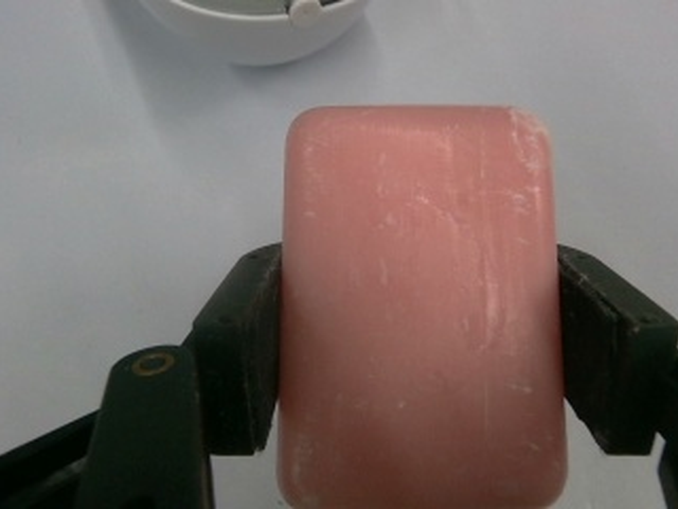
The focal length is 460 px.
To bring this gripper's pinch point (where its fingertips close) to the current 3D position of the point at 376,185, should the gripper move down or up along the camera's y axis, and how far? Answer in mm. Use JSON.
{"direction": "up", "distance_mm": 19}

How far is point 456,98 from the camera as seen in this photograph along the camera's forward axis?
178 millimetres

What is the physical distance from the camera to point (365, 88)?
0.18m

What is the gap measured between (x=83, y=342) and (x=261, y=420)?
114mm

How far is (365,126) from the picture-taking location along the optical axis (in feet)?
0.28

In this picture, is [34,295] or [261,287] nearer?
[261,287]

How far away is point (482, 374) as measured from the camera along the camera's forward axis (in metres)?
0.08

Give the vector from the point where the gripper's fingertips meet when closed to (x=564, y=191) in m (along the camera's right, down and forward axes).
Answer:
(0.068, -0.030, 0.057)

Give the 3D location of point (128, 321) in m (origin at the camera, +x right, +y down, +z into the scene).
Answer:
(-0.071, 0.023, 0.163)

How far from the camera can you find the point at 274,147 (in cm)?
17.5

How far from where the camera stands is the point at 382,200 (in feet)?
0.27

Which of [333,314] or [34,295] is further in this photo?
[34,295]

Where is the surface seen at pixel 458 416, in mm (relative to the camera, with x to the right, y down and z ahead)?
(21, 28, 77)

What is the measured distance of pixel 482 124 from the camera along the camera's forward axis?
0.08 metres

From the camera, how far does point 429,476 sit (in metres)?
0.08

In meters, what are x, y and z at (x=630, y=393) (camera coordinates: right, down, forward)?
(0.044, 0.021, 0.065)

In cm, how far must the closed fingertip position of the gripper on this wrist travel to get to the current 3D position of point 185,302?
8.8

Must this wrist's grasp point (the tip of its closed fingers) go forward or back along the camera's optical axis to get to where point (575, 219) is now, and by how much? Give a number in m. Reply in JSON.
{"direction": "forward", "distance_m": 0.054}

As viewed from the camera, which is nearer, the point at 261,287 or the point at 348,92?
the point at 261,287

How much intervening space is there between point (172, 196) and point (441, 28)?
0.411ft

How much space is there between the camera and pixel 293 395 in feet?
0.27

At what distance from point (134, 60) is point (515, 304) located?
17.4 cm

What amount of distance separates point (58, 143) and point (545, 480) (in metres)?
0.19
